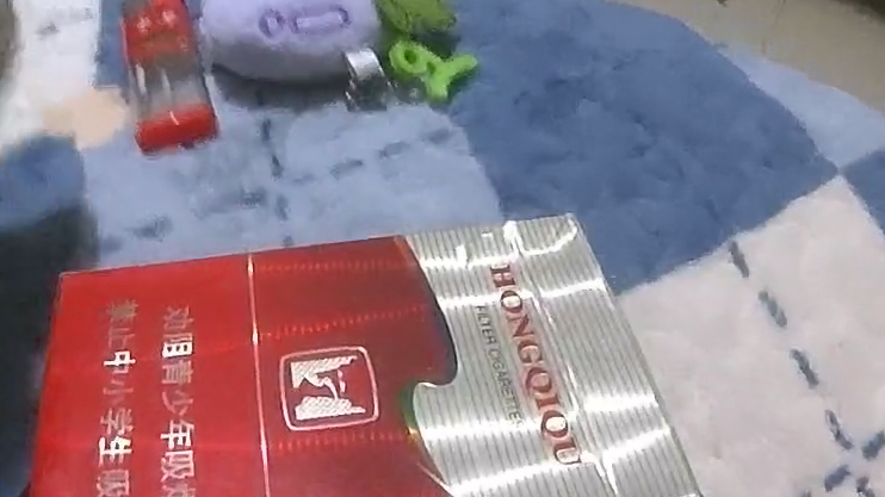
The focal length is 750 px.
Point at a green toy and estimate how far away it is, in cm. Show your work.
Pixel: (433, 61)
Opposite edges: (387, 61), (459, 81)
Size in the image = √((459 − 387)² + (81 − 61)²) = 75 px
Physical size ≈ 2.0 cm
Depth = focal length × physical size ÷ size in the image = 750 × 2.0 ÷ 75 = 20.0 cm
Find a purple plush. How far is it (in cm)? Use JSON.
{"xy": [290, 13], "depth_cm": 18.6}
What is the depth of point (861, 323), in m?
0.13
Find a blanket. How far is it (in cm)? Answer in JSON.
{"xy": [827, 317], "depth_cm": 13.5}
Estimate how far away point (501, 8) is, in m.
0.22
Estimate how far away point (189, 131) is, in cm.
18.8
